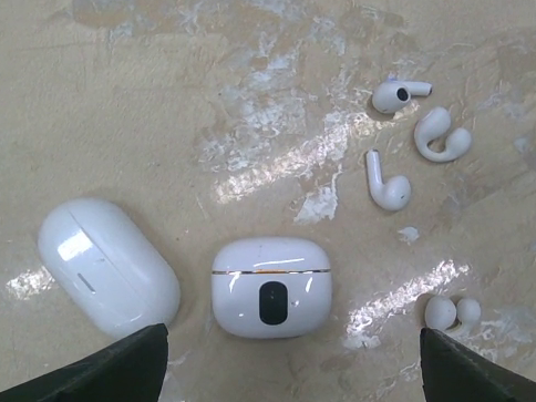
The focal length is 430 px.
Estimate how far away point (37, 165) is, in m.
0.193
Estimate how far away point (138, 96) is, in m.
0.198
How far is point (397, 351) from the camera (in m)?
0.218
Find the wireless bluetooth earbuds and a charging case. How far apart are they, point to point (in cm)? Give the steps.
Wireless bluetooth earbuds: at (388, 187), depth ~ 20.4 cm
Charging case: at (270, 287), depth ~ 18.5 cm
Gap in the image plane ~ 7.1 cm
Depth gap = 20.4 - 18.5 = 1.9 cm
Distance = sqrt(gap in the image plane**2 + depth gap**2) = sqrt(7.1**2 + 1.9**2) = 7.3 cm
